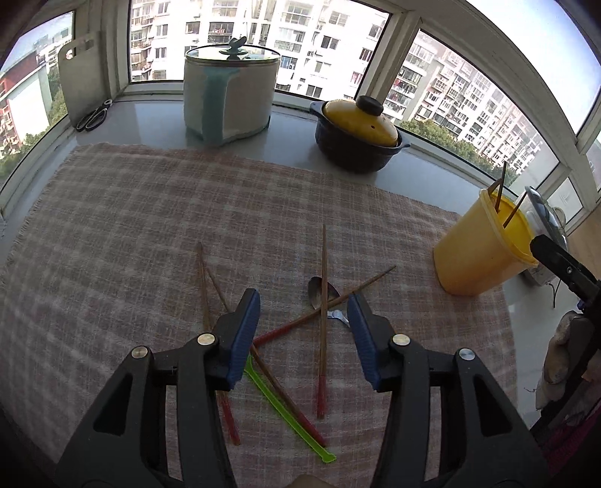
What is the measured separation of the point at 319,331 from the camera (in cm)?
22.9

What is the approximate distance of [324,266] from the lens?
0.26m

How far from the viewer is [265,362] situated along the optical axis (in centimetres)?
19.7

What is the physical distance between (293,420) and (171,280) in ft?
0.62

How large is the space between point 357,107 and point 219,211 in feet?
0.92

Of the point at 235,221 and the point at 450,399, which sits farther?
the point at 235,221

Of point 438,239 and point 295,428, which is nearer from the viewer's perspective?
point 295,428

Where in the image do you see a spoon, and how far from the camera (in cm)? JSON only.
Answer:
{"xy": [316, 291], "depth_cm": 24.3}

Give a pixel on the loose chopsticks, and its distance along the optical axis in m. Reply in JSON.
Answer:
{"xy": [322, 319], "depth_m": 0.233}

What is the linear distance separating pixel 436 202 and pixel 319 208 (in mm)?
285

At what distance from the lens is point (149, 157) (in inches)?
11.88

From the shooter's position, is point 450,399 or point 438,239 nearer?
point 450,399

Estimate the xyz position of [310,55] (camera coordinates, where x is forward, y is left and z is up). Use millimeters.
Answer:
(405, -21, 409)

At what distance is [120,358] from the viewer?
153 millimetres

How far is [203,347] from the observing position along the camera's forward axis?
70 millimetres

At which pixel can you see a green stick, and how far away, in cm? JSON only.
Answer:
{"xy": [285, 410], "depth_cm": 17.3}

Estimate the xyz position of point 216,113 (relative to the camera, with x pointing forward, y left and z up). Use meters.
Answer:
(0.271, 0.117, 0.170)

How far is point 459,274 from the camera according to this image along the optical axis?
268 mm

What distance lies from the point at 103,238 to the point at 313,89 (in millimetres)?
526

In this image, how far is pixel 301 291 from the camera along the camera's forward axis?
24.9cm
